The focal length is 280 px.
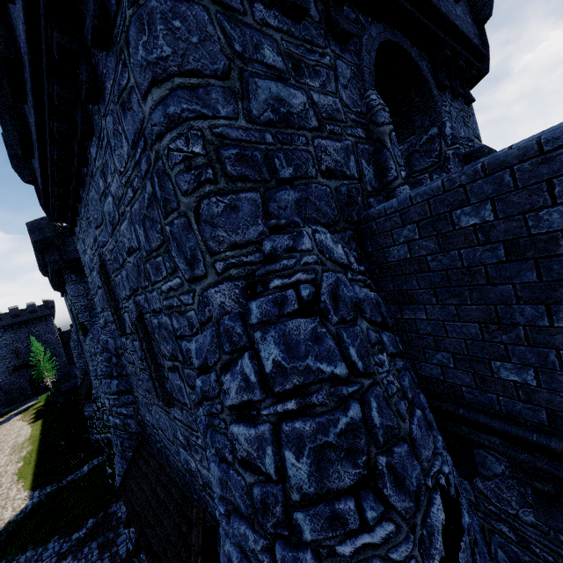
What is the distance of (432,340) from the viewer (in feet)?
10.9

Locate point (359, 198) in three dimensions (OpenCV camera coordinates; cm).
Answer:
(110, -118, 399)

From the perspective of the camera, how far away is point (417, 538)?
2371mm

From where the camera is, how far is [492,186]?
2.35 m

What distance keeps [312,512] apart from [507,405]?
2111 millimetres

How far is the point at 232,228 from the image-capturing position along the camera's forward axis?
271 cm

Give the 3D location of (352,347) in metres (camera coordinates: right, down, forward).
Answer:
(0.61, 0.57, 2.43)

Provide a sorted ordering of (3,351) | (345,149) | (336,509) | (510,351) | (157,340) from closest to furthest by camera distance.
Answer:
(336,509) < (510,351) < (345,149) < (157,340) < (3,351)

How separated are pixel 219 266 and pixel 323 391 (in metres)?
1.48

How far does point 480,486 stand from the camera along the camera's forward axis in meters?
3.87

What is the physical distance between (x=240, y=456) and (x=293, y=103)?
12.7 feet

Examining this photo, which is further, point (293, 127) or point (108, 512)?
point (108, 512)

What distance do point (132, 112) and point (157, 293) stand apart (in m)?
2.35

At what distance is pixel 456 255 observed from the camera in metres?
2.78

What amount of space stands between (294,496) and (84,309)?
20433 mm

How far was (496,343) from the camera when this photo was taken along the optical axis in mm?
2670

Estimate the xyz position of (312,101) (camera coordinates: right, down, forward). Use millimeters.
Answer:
(405, -2333, 3650)

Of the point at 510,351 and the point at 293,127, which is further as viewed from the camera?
the point at 293,127

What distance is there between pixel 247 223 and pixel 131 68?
213 cm

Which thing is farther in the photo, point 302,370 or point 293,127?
point 293,127

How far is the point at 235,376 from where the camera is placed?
8.48 ft

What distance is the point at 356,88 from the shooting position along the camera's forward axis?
4.39 metres

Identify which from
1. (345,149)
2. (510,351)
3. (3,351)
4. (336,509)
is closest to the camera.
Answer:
(336,509)
